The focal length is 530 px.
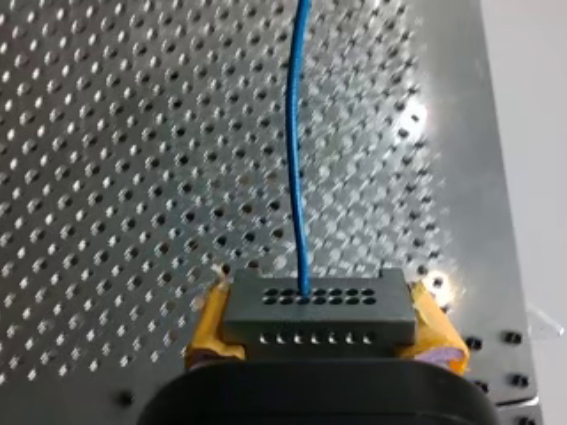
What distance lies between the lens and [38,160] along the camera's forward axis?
0.38 metres

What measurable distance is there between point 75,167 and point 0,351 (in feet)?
0.43

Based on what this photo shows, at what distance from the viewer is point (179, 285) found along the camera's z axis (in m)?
0.37

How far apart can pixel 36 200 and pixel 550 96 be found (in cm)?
38.5

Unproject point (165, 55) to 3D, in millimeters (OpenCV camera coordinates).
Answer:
(-83, -111, 387)

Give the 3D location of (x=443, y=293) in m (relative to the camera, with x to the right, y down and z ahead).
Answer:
(0.115, 0.058, 0.377)

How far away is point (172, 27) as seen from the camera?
390 mm

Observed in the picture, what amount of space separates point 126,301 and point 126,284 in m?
0.01

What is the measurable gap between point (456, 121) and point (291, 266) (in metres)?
0.16

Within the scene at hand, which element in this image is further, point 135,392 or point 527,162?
point 527,162

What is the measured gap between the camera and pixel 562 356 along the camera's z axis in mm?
395

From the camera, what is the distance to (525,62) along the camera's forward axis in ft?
1.34

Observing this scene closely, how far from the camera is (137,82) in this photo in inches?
15.15

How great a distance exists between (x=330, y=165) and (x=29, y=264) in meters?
0.22

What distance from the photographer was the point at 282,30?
1.288 feet

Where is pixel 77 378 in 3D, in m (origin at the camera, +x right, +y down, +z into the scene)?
(-0.137, 0.111, 0.362)

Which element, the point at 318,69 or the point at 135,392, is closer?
the point at 135,392

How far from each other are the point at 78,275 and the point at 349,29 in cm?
25.9

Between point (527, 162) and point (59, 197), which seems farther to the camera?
point (527, 162)

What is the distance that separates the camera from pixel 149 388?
363mm

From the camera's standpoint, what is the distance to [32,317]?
365mm
